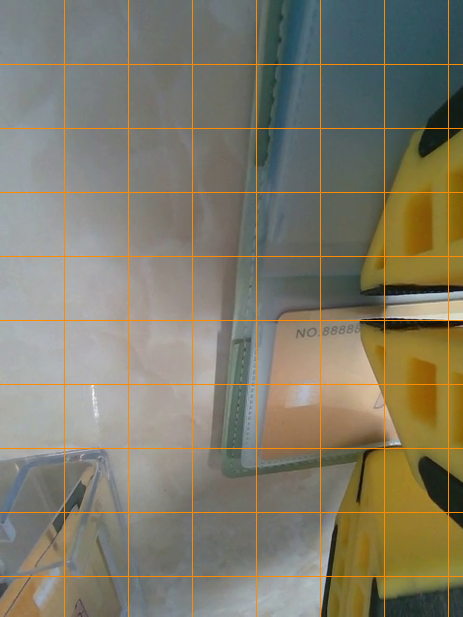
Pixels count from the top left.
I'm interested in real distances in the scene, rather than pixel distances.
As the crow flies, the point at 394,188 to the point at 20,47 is 68 mm.
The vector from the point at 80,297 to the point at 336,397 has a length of 74 mm.
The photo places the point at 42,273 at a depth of 81 mm.
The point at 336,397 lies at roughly 109 mm from the camera.
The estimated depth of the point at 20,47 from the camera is 60 mm.
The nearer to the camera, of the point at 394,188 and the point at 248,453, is the point at 394,188.
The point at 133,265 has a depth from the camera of 84 mm.
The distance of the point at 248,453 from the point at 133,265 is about 68 mm.
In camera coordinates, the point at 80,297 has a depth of 86 mm.
